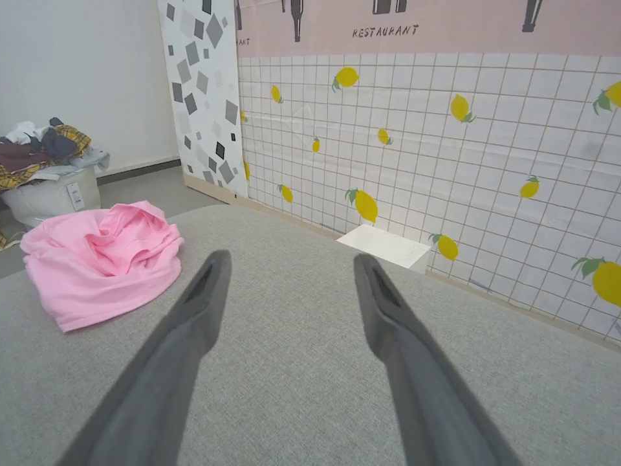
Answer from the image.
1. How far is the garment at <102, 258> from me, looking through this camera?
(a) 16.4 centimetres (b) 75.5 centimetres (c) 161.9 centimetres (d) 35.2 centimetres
(d) 35.2 centimetres
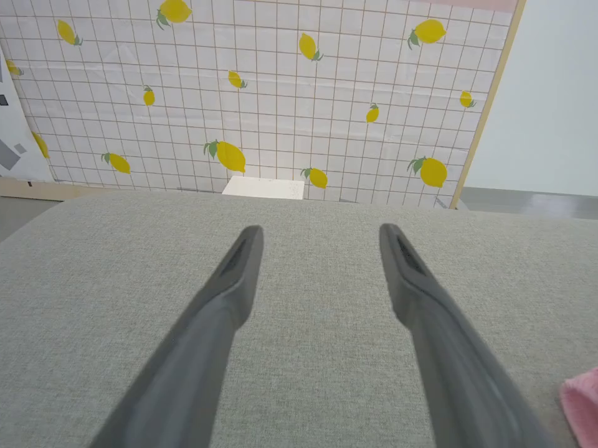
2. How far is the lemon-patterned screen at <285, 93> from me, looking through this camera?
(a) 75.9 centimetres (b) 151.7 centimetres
(a) 75.9 centimetres
